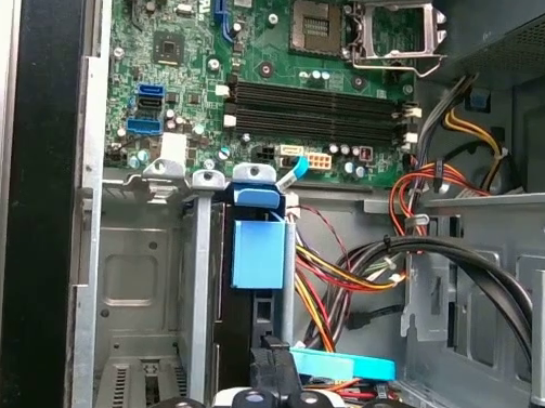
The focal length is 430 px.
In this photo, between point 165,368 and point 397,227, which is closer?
point 165,368

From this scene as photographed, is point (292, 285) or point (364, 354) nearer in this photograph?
point (292, 285)

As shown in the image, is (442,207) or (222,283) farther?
(442,207)

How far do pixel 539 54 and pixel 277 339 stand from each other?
28.4cm

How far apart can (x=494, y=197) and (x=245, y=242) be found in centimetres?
17.6

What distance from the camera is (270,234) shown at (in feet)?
0.546

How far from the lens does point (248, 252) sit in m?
0.164

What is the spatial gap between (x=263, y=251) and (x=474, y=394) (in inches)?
8.01

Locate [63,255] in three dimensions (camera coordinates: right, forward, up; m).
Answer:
(-0.065, 0.129, -0.016)

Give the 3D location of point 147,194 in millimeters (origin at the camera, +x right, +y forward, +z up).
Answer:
(-69, 234, 5)

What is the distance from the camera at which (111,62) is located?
0.283 m

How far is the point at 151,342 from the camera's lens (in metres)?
0.298

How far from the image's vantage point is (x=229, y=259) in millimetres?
166

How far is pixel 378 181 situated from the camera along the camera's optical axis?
0.342 m

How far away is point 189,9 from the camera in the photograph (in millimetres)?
298

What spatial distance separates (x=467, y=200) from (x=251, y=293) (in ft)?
0.598

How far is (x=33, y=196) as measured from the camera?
127mm
